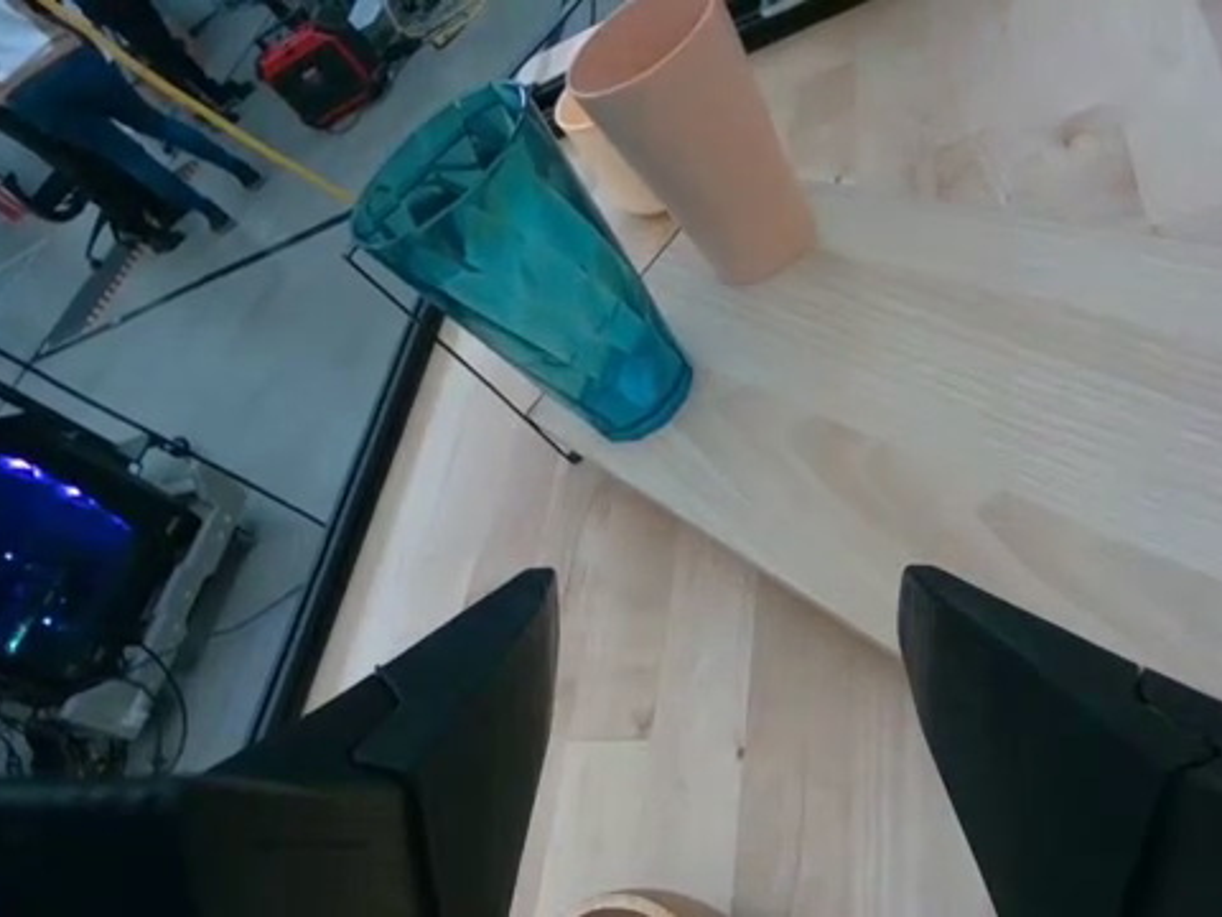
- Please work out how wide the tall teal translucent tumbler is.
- 74 mm.
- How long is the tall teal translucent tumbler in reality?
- 157 mm.
